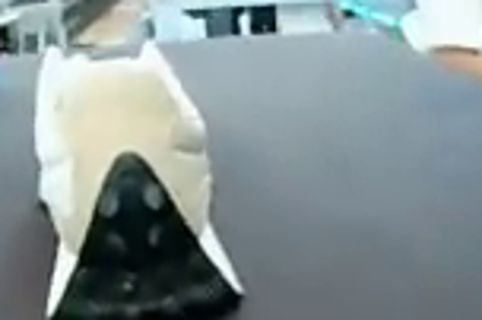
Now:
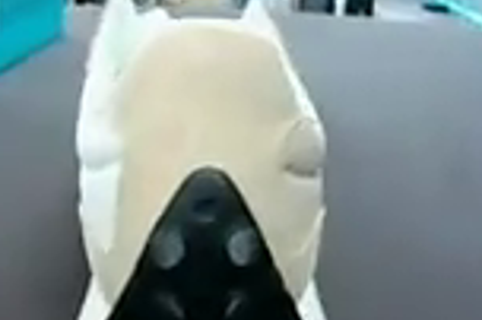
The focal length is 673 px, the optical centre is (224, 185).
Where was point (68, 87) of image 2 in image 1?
[15, 128]
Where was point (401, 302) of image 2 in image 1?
[285, 247]
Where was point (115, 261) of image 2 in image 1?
[76, 226]
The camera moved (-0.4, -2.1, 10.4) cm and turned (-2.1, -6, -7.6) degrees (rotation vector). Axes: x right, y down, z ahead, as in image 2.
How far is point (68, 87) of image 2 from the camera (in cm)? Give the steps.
In image 1: (15, 128)
Lens distortion: too large to triangulate
Depth by eye ≈ 59.7 cm
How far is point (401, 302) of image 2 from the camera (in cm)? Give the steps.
In image 1: (285, 247)
Lens distortion: too large to triangulate
Depth by eye ≈ 27.7 cm
